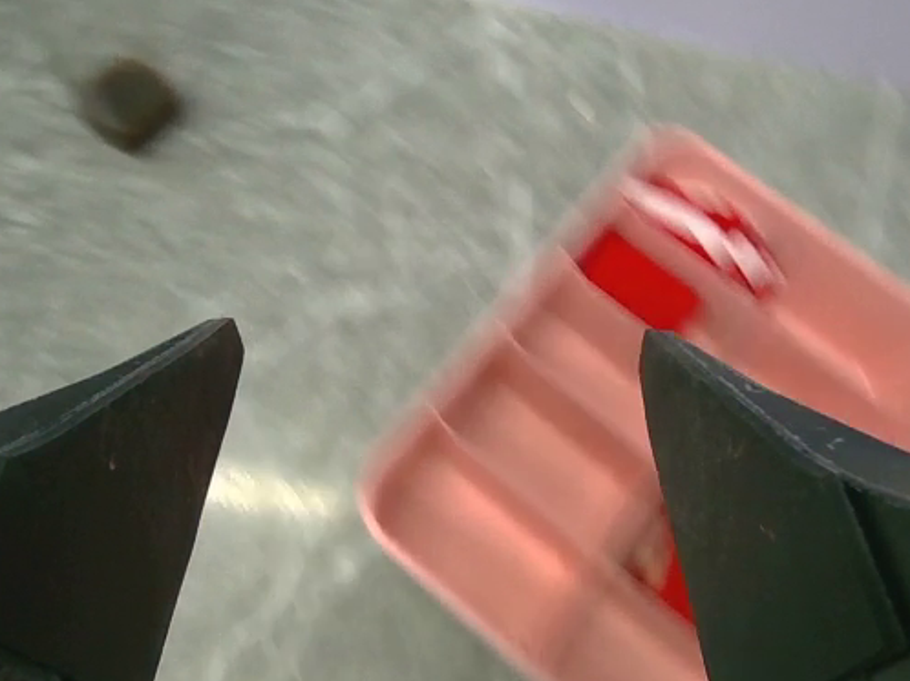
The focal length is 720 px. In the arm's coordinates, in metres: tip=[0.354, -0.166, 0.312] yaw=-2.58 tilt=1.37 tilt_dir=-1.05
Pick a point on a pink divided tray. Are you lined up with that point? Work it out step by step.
Pink divided tray: pixel (512, 493)
Where the gripper would land if lowered straight down: (374, 499)
Offset right in the picture ~ 0.076 m
Offset up in the picture ~ 0.012 m
Picture right, in the arm's axes = (cos(yaw), sin(yaw)) = (cos(-2.58), sin(-2.58)) = (-0.846, -0.533)
Picture up, in the arm's axes = (-sin(yaw), cos(yaw)) = (0.533, -0.846)
Move = offset right * picture right + offset up * picture up = 0.076 * (-0.846, -0.533) + 0.012 * (0.533, -0.846) = (-0.058, -0.051) m
New position = tip + move = (0.354, -0.166) + (-0.058, -0.051) = (0.296, -0.217) m
Distance to move = sqrt((-0.058)**2 + (-0.051)**2) = 0.077 m
Lined up (within 0.02 m)? 0.077 >= 0.02, so no
